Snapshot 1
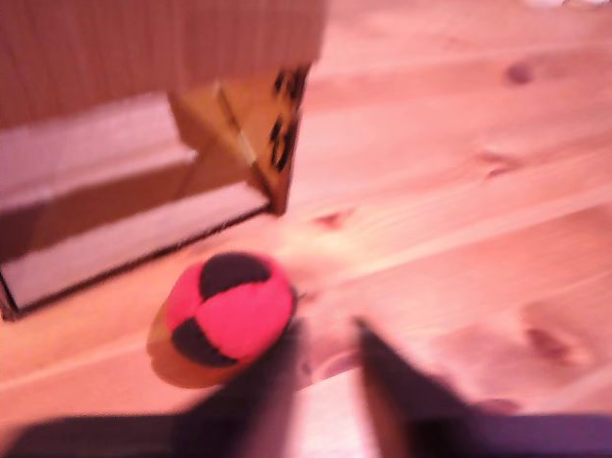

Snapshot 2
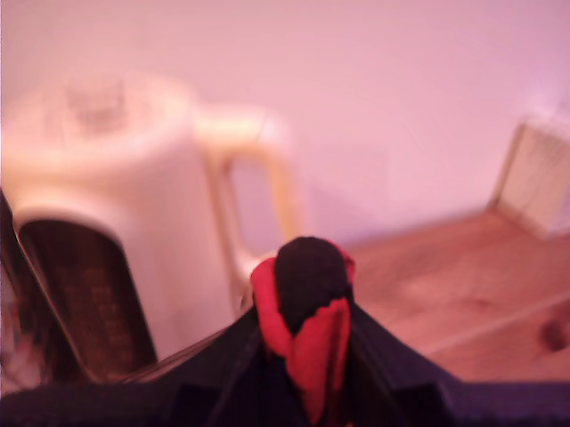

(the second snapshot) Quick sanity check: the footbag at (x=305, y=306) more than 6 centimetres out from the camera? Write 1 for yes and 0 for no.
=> 1
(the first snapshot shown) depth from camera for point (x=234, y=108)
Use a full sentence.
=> The range from the camera to point (x=234, y=108) is 24.7 centimetres.
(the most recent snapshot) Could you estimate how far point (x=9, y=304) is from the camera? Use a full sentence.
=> The camera is separated from point (x=9, y=304) by 31.7 centimetres.
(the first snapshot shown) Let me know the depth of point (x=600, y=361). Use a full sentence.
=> Along the camera's viewing axis, point (x=600, y=361) is 23.2 centimetres out.
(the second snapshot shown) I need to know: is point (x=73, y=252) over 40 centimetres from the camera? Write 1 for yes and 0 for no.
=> 0
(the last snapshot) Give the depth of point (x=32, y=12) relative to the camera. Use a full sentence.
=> The photo places point (x=32, y=12) at a depth of 30.8 centimetres.
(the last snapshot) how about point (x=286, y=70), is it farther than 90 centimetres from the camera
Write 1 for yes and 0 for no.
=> 0
